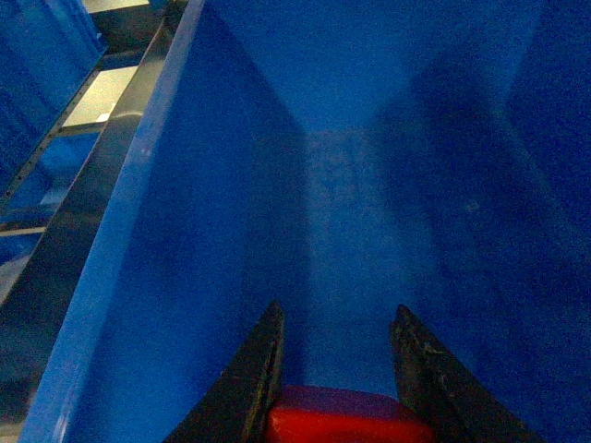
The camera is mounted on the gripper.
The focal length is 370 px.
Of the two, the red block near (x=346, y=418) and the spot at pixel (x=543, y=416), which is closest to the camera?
red block near (x=346, y=418)
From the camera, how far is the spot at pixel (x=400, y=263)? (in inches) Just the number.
13.1
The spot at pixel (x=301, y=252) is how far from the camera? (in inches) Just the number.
13.9
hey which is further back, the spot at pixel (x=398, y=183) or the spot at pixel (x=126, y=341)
spot at pixel (x=398, y=183)
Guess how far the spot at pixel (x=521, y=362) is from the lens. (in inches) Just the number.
10.7
